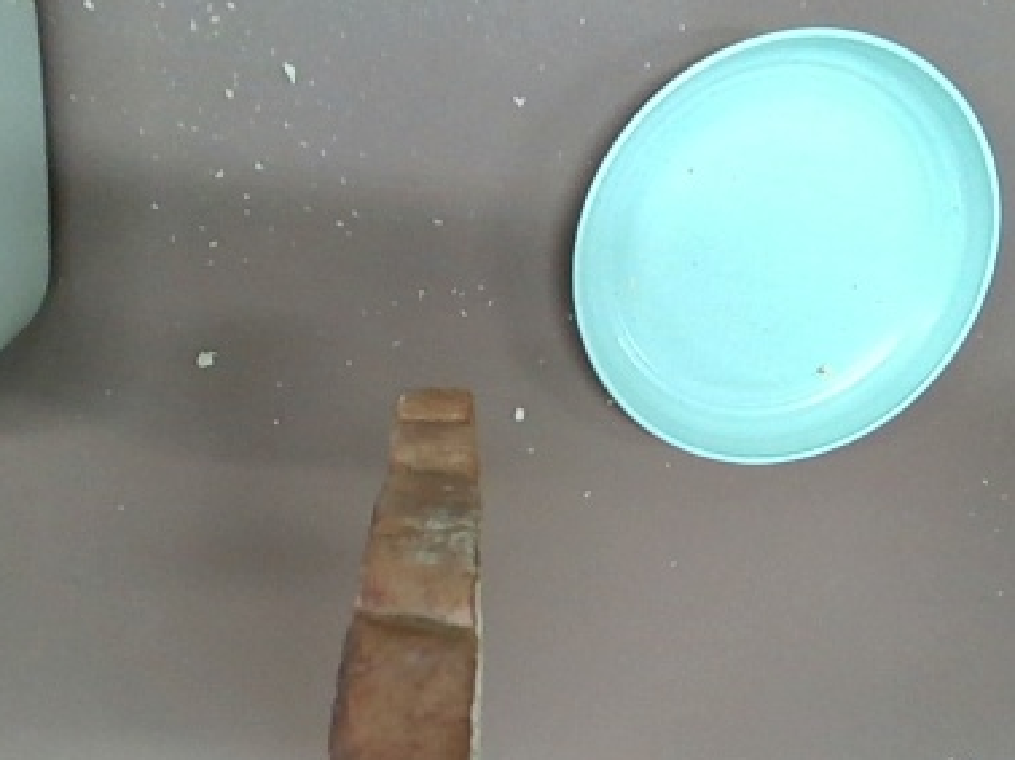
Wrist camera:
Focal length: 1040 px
In reality, the mint-green plate at <790, 243> is twenty centimetres wide.
Going straight from the slice at <412, 667> to the mint-green plate at <790, 243> covers forty-one centimetres.
In camera coordinates, the slice at <412, 667> has a depth of thirteen centimetres.
